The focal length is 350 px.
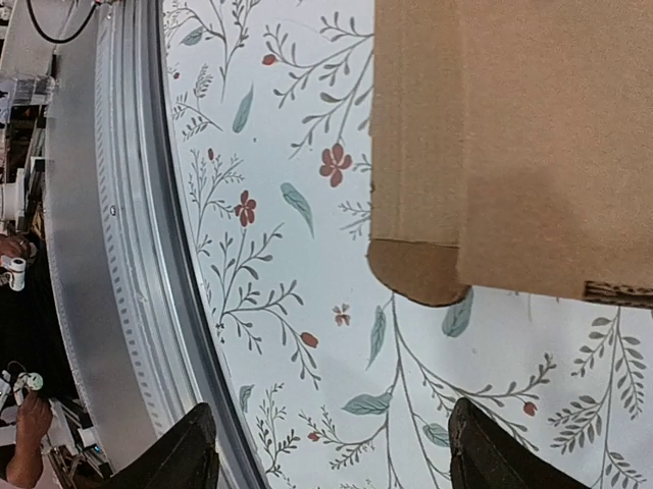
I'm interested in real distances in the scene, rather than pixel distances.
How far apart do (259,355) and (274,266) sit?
0.186ft

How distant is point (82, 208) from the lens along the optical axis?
0.381 meters

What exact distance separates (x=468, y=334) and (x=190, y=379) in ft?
0.707

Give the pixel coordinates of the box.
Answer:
(510, 132)

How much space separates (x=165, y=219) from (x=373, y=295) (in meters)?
0.187

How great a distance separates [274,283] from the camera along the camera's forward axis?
7.20 inches

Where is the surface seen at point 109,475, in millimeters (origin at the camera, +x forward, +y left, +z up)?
(491, 436, -465)

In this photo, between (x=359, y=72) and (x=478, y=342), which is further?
(x=359, y=72)

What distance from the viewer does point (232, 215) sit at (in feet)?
0.652

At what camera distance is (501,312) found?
0.118m

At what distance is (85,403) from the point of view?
518 mm

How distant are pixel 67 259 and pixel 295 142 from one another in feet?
1.632

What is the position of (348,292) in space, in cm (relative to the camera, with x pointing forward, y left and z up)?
(15.7, -0.9, -2.3)

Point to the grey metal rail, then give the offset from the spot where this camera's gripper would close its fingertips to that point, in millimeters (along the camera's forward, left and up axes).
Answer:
(112, 254), offset (219, 223, 41)

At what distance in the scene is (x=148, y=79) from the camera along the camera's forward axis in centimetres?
26.4

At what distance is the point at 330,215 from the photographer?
15.9 cm

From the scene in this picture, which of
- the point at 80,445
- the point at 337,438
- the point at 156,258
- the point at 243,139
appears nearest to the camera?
the point at 337,438

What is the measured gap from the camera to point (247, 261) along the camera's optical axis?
194 millimetres

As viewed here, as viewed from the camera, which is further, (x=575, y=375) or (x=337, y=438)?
(x=337, y=438)
